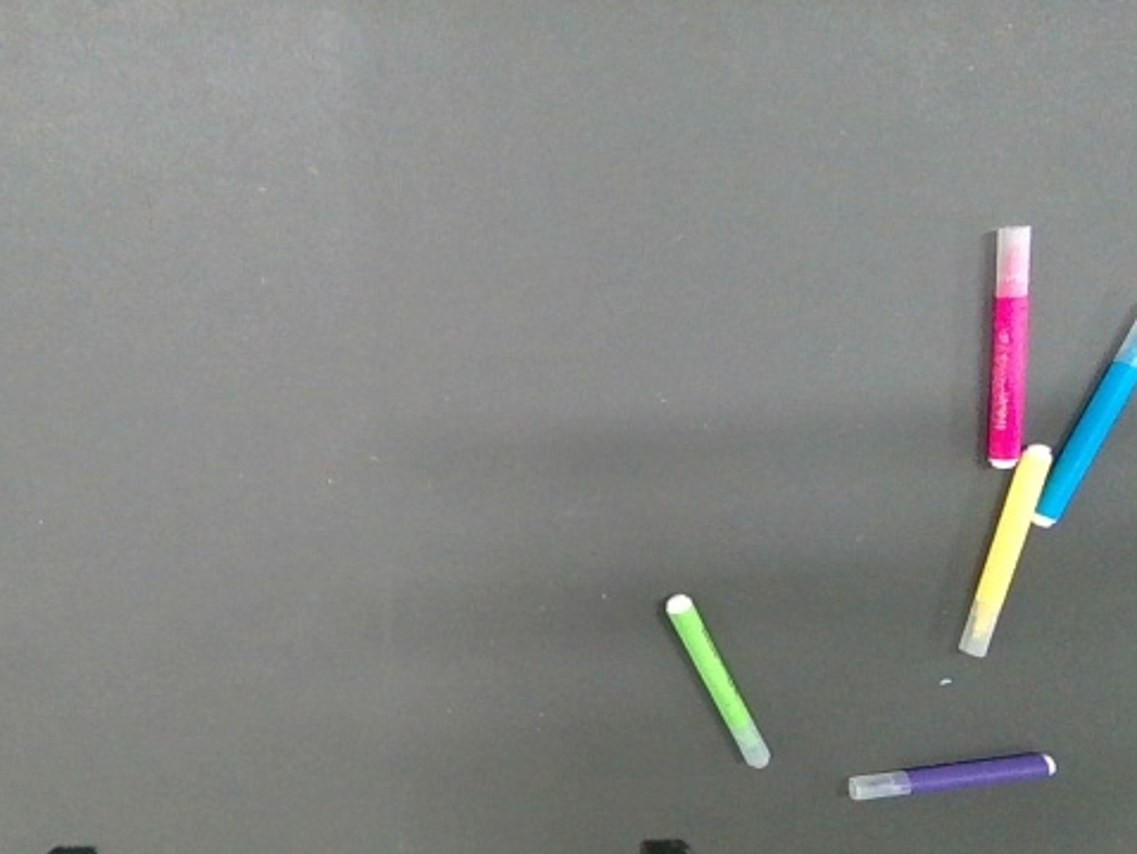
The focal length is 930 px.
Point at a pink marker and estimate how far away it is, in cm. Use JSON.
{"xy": [1009, 305], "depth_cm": 49.0}
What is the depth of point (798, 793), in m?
0.606
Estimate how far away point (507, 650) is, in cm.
56.3
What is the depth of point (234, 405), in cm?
50.5
